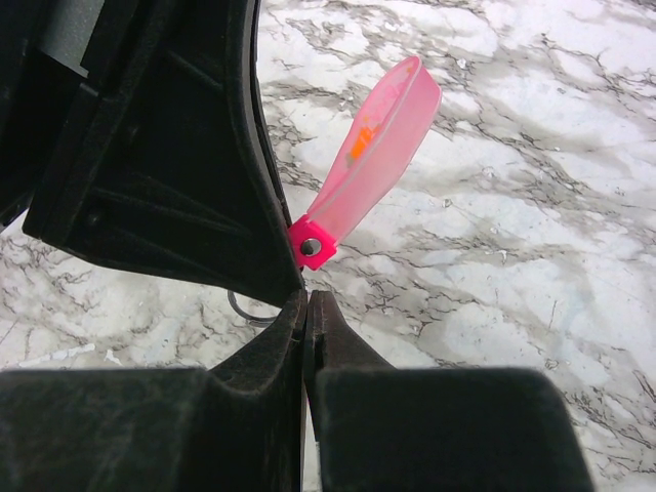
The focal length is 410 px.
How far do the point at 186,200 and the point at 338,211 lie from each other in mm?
58

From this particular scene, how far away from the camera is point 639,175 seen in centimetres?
31.2

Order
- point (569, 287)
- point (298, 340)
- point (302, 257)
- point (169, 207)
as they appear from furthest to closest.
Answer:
point (569, 287), point (302, 257), point (169, 207), point (298, 340)

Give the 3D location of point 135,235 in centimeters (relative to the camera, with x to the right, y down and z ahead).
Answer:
(-6.0, -0.4, 12.4)

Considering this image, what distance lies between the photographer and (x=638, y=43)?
363 millimetres

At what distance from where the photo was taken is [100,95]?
88 mm

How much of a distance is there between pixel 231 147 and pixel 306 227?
4.6 cm

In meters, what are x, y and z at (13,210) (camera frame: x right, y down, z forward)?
(-0.078, -0.009, 0.099)

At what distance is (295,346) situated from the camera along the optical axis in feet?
0.306

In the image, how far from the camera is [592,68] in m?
0.358

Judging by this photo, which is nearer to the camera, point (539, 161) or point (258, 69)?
point (539, 161)

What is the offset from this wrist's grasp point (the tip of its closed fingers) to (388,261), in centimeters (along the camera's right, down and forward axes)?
(5.2, -0.8, 16.0)

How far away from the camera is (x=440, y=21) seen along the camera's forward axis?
0.403m

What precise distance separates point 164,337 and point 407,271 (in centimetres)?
19.2

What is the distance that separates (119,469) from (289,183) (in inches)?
12.86

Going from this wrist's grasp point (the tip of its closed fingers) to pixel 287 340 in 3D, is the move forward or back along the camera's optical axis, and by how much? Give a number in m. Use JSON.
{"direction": "back", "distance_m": 0.054}

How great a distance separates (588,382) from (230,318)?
0.826ft

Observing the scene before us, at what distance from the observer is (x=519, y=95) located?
1.166ft

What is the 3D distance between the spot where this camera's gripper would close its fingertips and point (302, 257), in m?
0.015

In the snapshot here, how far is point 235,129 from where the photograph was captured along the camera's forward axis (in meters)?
0.107

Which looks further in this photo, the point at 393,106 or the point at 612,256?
the point at 612,256

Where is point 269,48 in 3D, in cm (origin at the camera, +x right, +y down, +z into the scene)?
(-6.3, -20.7, 41.7)

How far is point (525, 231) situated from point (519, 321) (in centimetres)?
7.1

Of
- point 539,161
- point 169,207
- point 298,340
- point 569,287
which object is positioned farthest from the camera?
point 539,161

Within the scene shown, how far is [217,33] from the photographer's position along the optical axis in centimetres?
9.1

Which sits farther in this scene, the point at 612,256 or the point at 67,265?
the point at 67,265

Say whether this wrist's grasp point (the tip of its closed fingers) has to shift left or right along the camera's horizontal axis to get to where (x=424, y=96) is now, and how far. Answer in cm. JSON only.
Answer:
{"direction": "right", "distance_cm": 4.5}
